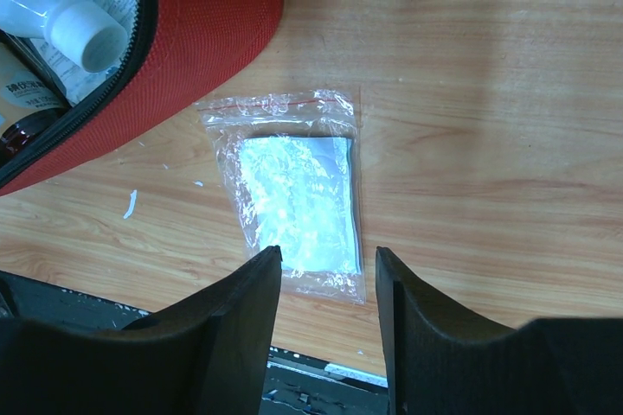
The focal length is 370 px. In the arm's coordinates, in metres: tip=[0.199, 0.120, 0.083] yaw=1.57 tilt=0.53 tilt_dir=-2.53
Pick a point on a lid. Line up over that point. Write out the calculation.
Lid: at (89, 36)
Where the gripper would land: (370, 190)
Gap right in the image ≈ -0.122 m
Gap up in the image ≈ 0.079 m
Image right, in the arm's axes = (cos(yaw), sin(yaw)) = (cos(1.57), sin(1.57)) = (0.001, 1.000)
Image up, in the arm's axes = (-sin(yaw), cos(yaw)) = (-1.000, 0.001)
Move = gap right × image right + gap up × image up = -0.122 × (0.001, 1.000) + 0.079 × (-1.000, 0.001) = (-0.079, -0.122) m
New position = tip + move = (0.199, 0.120) + (-0.079, -0.122) = (0.120, -0.002) m
Length of the move = √((-0.079)² + (-0.122)²) = 0.145 m
Lined up to begin with (within 0.02 m)? 0.145 ≥ 0.02, so no
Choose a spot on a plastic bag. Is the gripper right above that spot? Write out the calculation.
Plastic bag: at (282, 136)
Where the gripper would land: (370, 190)
Gap right in the image ≈ -0.052 m
Gap up in the image ≈ 0.027 m
Image right, in the arm's axes = (cos(yaw), sin(yaw)) = (cos(1.57), sin(1.57)) = (0.001, 1.000)
Image up, in the arm's axes = (-sin(yaw), cos(yaw)) = (-1.000, 0.001)
Move = gap right × image right + gap up × image up = -0.052 × (0.001, 1.000) + 0.027 × (-1.000, 0.001) = (-0.027, -0.052) m
New position = tip + move = (0.199, 0.120) + (-0.027, -0.052) = (0.172, 0.068) m
Length of the move = √((-0.027)² + (-0.052)²) = 0.059 m
Lined up (within 0.02 m)? 0.059 ≥ 0.02, so no
